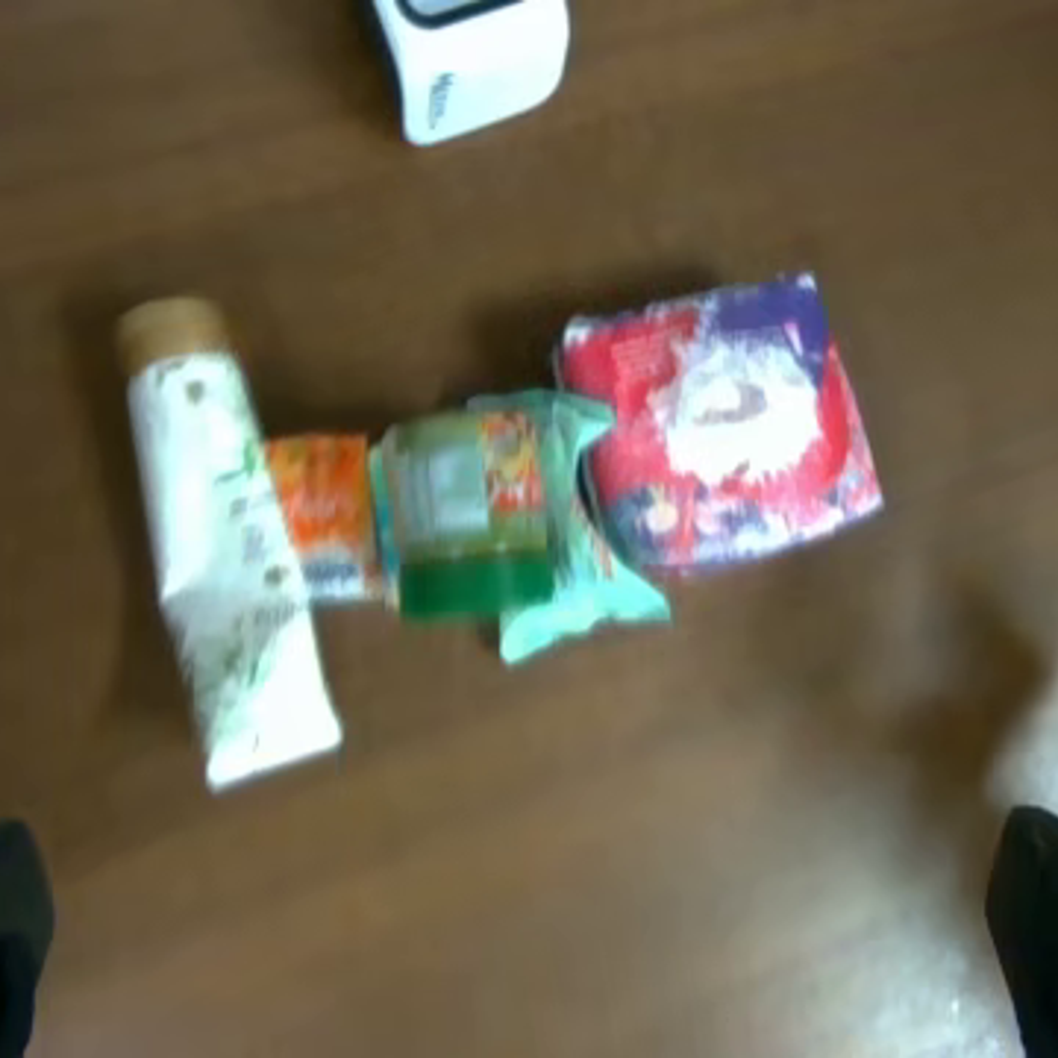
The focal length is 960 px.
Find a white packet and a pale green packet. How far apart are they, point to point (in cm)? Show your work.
White packet: at (233, 589), depth ≈ 41.5 cm
Pale green packet: at (603, 592), depth ≈ 43.7 cm
Gap in the image plane ≈ 16.3 cm
Depth gap = 43.7 − 41.5 = 2.2 cm
Total distance = √(gap in the image plane² + depth gap²) = √(16.3² + 2.2²) = 16.4 cm
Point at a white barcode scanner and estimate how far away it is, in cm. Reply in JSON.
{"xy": [480, 48], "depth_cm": 44.3}
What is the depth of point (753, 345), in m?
0.444
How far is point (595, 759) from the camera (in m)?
0.470
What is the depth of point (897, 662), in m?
0.506
